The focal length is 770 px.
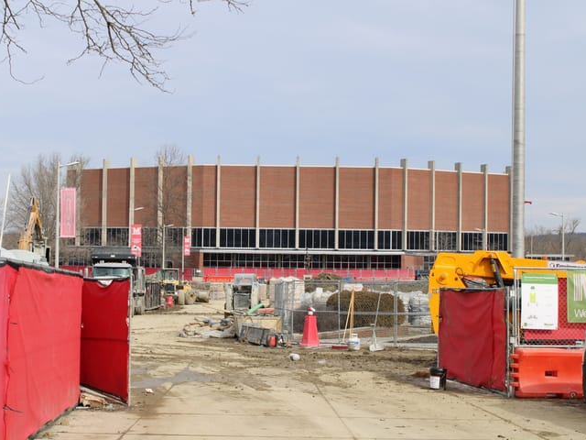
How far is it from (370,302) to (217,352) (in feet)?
26.3

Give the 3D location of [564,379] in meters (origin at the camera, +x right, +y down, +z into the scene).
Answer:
(5.16, 3.02, 14.68)

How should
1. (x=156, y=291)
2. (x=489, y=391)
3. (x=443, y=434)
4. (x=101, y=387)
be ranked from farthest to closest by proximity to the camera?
(x=156, y=291)
(x=489, y=391)
(x=101, y=387)
(x=443, y=434)

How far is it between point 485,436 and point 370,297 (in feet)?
63.4

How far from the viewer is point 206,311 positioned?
1872 inches

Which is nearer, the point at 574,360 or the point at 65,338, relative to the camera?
the point at 65,338

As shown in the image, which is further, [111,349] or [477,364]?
[477,364]

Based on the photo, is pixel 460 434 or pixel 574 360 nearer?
pixel 460 434

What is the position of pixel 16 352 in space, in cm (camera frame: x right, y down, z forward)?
(-307, 147, 845)

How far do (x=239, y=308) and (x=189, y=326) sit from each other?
766 centimetres

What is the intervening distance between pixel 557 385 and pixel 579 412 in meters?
1.61

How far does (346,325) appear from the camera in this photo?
27.9 m

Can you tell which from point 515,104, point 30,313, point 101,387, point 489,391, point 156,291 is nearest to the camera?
point 30,313

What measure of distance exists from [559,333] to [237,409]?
6504mm

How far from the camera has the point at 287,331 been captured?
27.0 metres

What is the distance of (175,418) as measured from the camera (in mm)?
11770

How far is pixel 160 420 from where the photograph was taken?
37.7ft

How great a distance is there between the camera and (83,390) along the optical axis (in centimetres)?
1257

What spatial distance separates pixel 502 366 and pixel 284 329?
47.5ft

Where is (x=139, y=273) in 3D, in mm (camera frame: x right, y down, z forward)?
(-8762, 3061, 43713)

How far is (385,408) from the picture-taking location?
1346 cm

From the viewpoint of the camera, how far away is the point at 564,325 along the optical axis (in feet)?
49.0

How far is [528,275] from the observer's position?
14.6m
